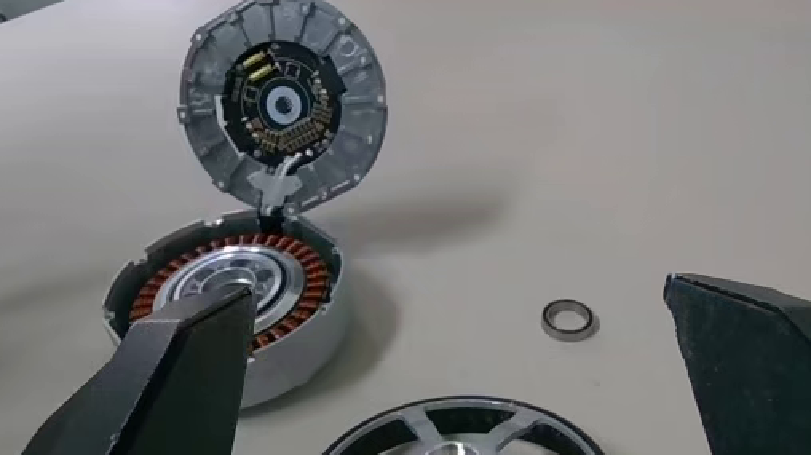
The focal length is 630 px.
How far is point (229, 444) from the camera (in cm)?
9.1
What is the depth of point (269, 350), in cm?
20.5
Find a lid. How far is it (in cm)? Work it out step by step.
Location: (284, 112)
Edge pixels: (236, 7), (331, 196)
Span in the image = sqrt((331 - 236)^2 + (196 - 7)^2) = 212 px
Actual span ≈ 8.6 cm
Depth = focal length * actual span / span in the image = 630 * 8.6 / 212 = 25.6 cm
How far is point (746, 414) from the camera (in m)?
0.082
